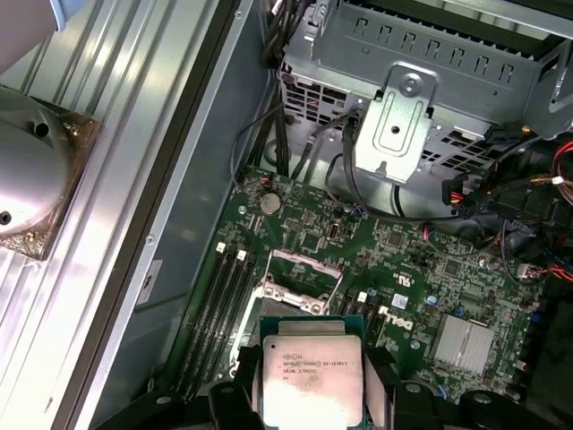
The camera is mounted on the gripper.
For the log: distance between the surface at [237, 283] and the surface at [286, 383], in m? No need to be exact. Number only. -> 0.20
what depth is the surface at [363, 377] at
Measure in m. No need to be exact. Number only. -> 0.15
How far back from the lens is the surface at [237, 283], in m? No need to be exact. Number only. -> 0.34
Work out how far the surface at [354, 233] is from the surface at [557, 316]. Measure in m. No need to be exact. Number only. -> 0.18
Check if the surface at [280, 196] is closer to camera than the surface at [286, 383]. True or false? -> False.
